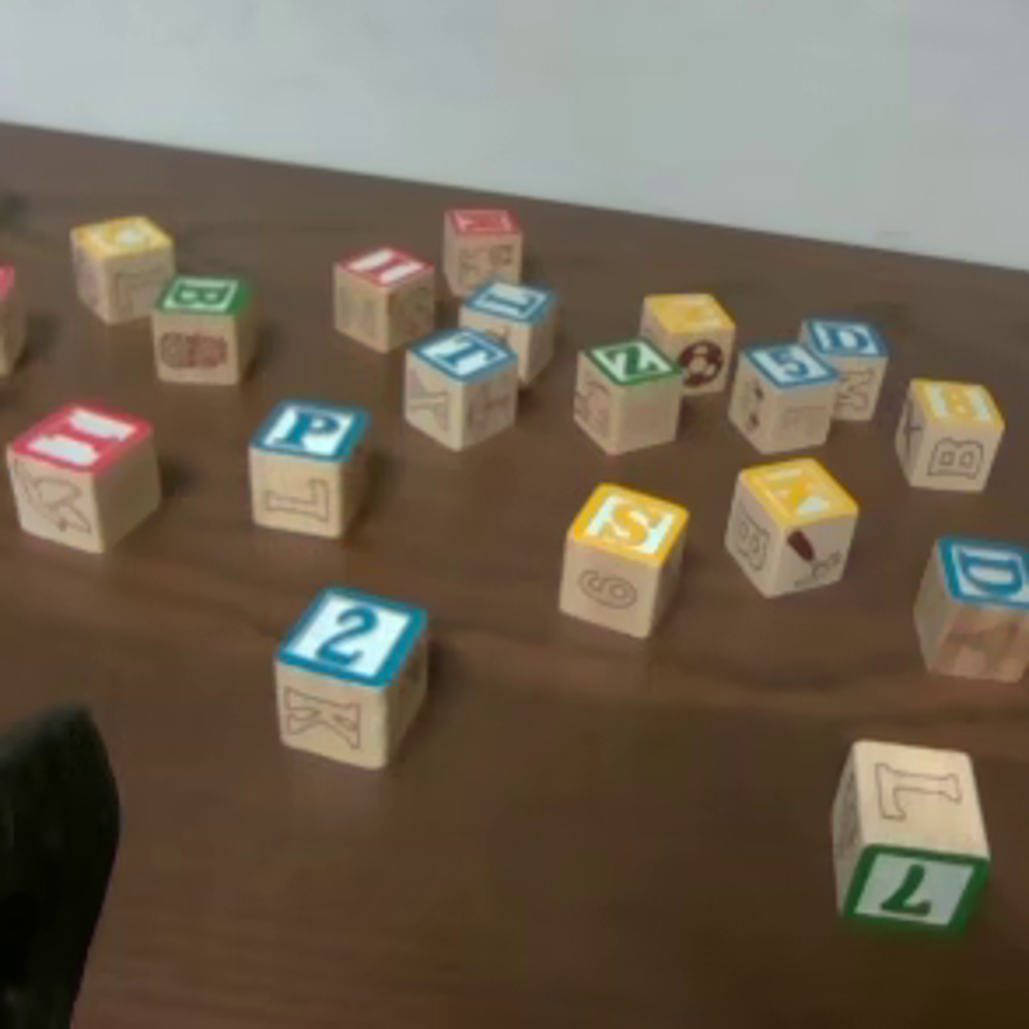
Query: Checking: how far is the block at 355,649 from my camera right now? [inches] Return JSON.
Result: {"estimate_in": 11.2}
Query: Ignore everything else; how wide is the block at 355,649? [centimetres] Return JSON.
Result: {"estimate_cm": 3.9}
